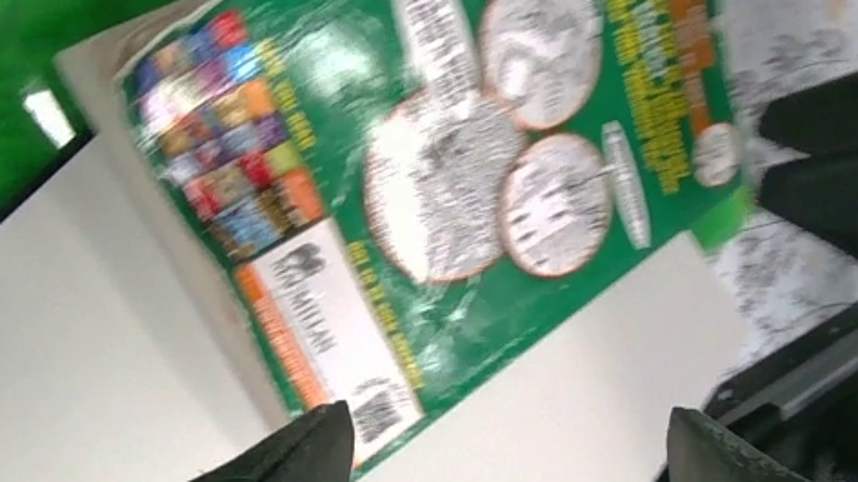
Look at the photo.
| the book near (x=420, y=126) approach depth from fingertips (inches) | 3.7 |
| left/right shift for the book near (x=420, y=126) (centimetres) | left by 2.4 |
